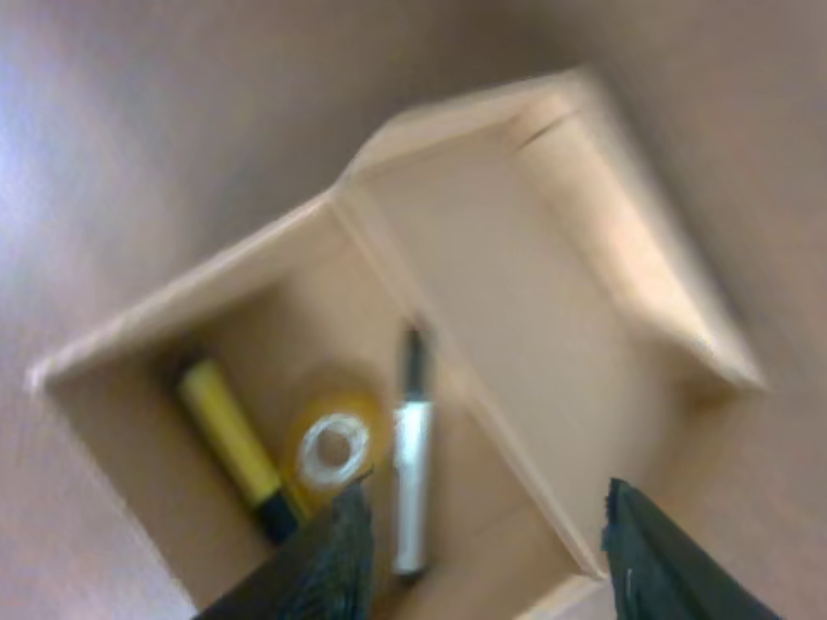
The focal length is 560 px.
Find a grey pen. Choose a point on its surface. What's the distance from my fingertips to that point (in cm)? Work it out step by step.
Where the fingertips would meet: pixel (491, 513), depth ≈ 9.5 cm
Grey pen: pixel (416, 410), depth ≈ 31.3 cm
Ahead = object depth - fingertip depth = 31.3 - 9.5 = 21.8 cm
Right of the fingertips ≈ -4.3 cm
Down from the fingertips ≈ 2.3 cm
Straight-line distance = √(ahead² + right² + down²) = √(21.8² + (-4.3)² + 2.3²) = 22.3 cm
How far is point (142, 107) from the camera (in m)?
0.298
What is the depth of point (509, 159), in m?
0.300
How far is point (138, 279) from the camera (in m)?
0.299
